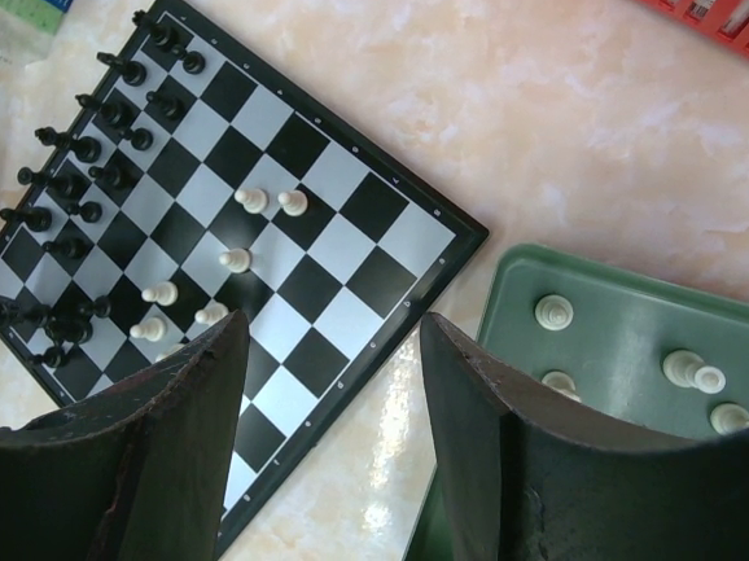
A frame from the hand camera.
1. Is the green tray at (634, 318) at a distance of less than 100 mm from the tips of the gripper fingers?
nope
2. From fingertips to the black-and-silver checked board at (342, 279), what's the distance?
0.16 m
